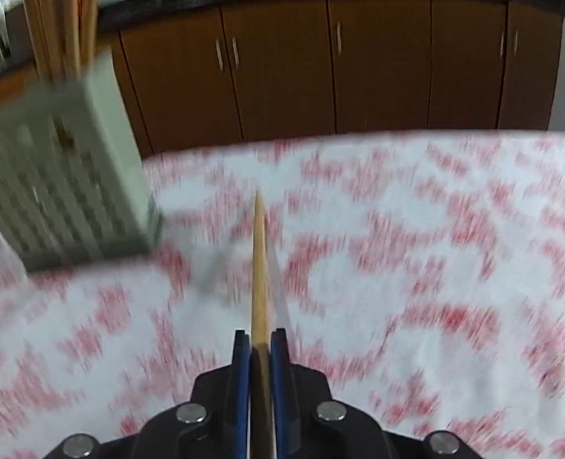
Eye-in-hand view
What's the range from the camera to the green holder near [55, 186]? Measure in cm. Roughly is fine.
21 cm
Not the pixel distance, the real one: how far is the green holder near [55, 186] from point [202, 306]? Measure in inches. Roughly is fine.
5 in
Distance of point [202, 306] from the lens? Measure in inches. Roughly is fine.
9 in
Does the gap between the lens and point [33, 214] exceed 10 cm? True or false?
True
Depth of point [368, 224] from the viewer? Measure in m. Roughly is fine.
0.27 m
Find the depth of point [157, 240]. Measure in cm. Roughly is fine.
27 cm
